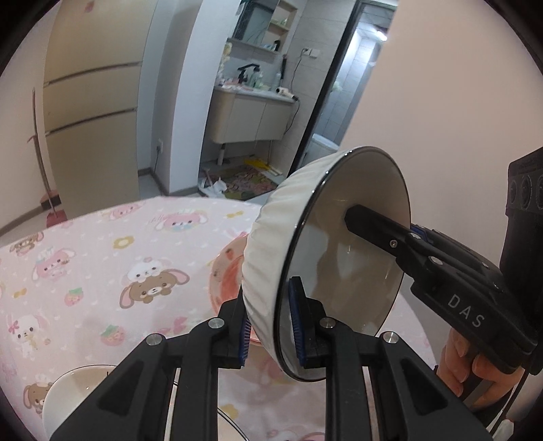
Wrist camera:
Is the point at x=304, y=129 at less than 400 centimeters from the camera? yep
Distance of the point at x=338, y=135 from the lens? 305 centimeters
The point at x=352, y=198 vs the point at x=164, y=169, which is nearer the lens? the point at x=352, y=198
Let me know the depth of the point at x=226, y=323. 8 centimeters
Has the point at x=307, y=145 got more than 400 centimeters of space between it and the camera? nope
